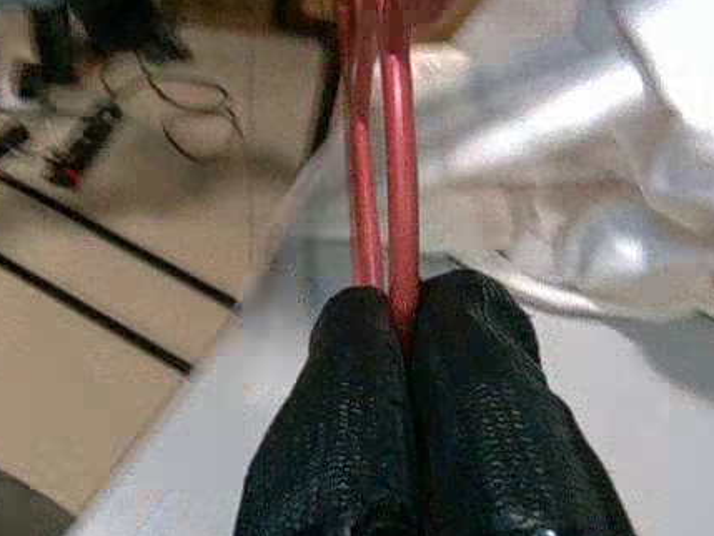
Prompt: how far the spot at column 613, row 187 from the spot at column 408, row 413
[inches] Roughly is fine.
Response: 8 in

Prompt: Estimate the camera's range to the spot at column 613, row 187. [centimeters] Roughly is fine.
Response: 24 cm

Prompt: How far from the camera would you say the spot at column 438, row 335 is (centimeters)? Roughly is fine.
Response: 8 cm

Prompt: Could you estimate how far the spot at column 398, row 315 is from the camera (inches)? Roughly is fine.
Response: 4 in

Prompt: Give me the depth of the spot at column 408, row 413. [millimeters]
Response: 70 mm

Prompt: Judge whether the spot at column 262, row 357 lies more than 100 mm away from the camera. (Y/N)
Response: Y

